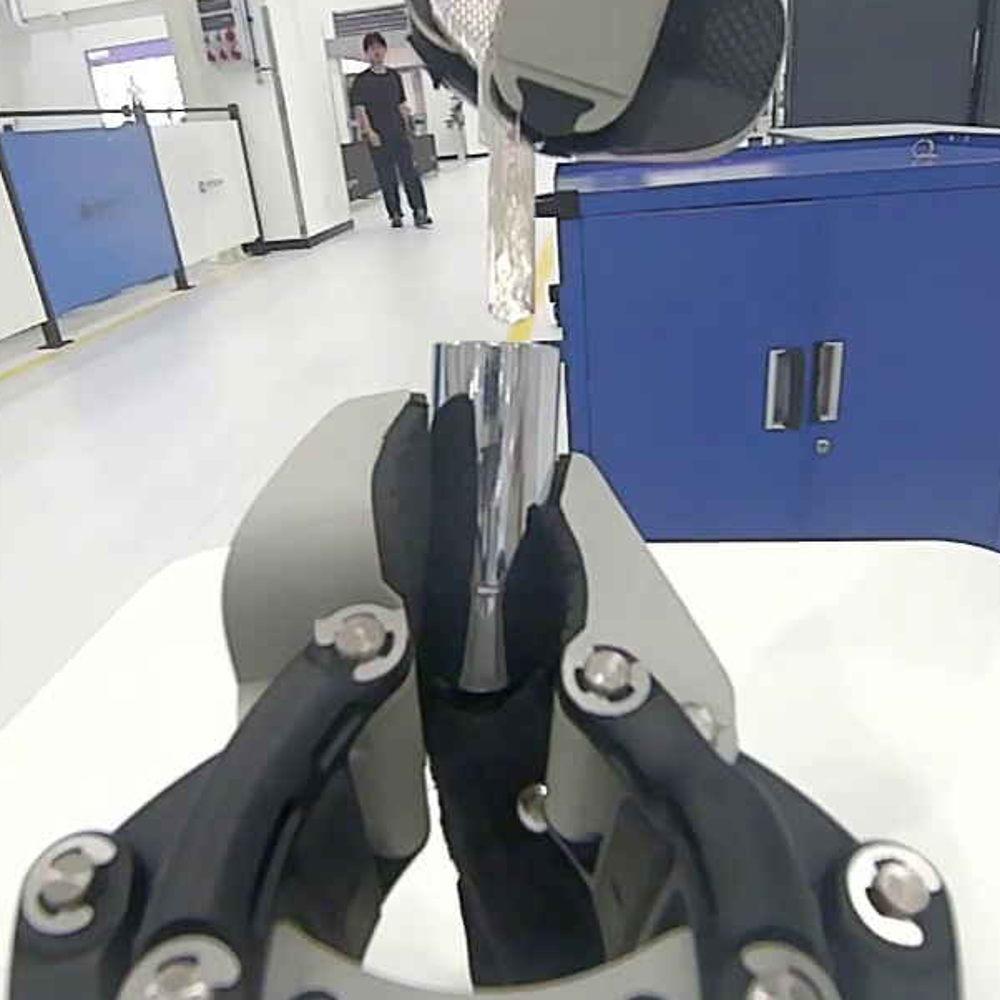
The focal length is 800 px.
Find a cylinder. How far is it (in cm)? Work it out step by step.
Location: (507, 384)
Edges: (496, 343), (496, 690)
Apparent size = 690 − 343 = 347 px
Real size ≈ 4.7 cm
Depth = focal length × real size / apparent size = 800 × 4.7 / 347 = 10.8 cm
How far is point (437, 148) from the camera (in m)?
7.197
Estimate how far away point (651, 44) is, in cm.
10.6
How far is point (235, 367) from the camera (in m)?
3.398
